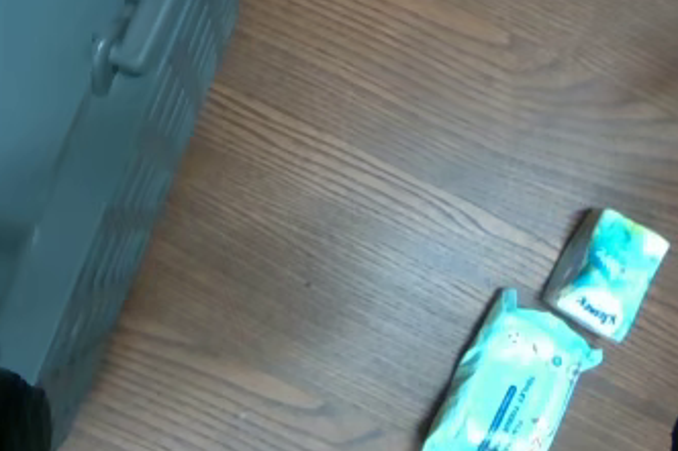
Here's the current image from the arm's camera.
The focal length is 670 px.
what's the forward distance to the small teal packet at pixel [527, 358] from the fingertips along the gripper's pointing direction 263 mm
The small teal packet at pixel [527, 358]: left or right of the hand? right
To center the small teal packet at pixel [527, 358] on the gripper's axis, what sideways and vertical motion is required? right: 110 mm and down: 220 mm
